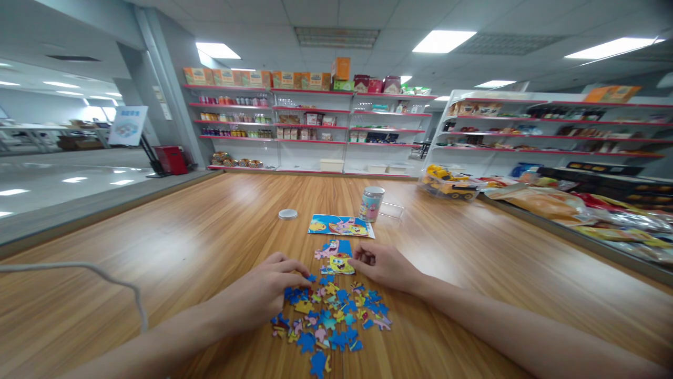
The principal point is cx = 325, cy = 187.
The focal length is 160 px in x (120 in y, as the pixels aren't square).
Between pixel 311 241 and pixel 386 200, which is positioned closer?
pixel 311 241

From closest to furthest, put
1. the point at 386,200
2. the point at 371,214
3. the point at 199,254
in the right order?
the point at 199,254 < the point at 371,214 < the point at 386,200

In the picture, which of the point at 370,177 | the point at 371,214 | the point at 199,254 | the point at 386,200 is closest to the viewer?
the point at 199,254

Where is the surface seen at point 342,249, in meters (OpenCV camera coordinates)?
(0.036, 0.176, 0.350)

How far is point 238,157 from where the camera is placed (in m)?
3.02

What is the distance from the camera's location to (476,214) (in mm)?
542

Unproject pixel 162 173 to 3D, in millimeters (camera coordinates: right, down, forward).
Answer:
(-2705, -308, 2726)

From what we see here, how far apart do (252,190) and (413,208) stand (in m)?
0.61

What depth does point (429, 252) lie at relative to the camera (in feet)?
1.16

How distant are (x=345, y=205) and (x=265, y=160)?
112.66 inches

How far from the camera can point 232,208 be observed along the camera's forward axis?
505 mm

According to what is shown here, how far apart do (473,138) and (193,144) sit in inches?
186.34

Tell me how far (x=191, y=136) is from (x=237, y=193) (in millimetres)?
2939

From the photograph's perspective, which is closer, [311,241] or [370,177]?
[311,241]

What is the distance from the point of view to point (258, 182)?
0.75 meters

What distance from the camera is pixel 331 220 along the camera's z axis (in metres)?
0.46

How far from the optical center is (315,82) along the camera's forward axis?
2.18 meters

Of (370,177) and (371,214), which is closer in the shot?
(371,214)

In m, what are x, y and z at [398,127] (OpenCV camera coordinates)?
(1.151, -1.242, 2.572)

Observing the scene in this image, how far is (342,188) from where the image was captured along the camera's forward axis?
0.73 meters

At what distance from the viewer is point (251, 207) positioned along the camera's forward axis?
52.0cm

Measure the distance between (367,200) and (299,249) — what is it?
226 millimetres

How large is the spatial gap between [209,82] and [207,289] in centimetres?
322.6
